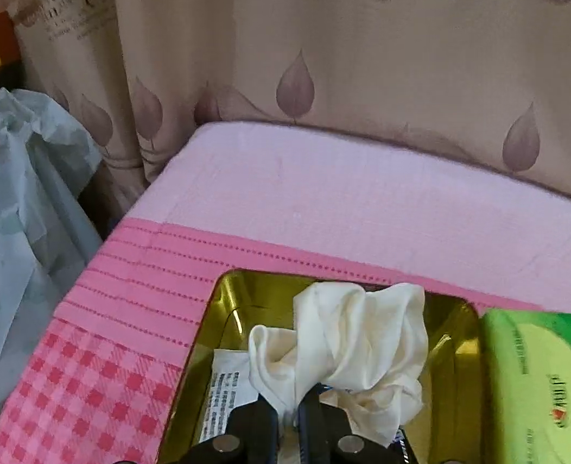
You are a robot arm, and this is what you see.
Q1. Which is further into the scene, pixel 109,267 or the green tissue pack near 545,408?
(a) the green tissue pack near 545,408 (b) pixel 109,267
A1. b

Q2. Which sits in front relative to the camera, the cream scrunchie near 349,348 or the gold tin near 452,348?
(a) the cream scrunchie (b) the gold tin
A2. a

Q3. Give me the range from the camera to pixel 12,158.
(a) 32 inches (b) 18 inches
A3. b

Q4. Now find how far the gold tin near 452,348 is from the green tissue pack near 545,408.
(a) 12 inches (b) 4 inches (c) 7 inches
A4. b

Q5. Which is farther away in this picture, pixel 338,137 or pixel 89,276?
(a) pixel 89,276 (b) pixel 338,137
A5. b

Q6. Next: pixel 462,372 or pixel 465,173, which is closer to the camera?
(a) pixel 462,372 (b) pixel 465,173
A6. a

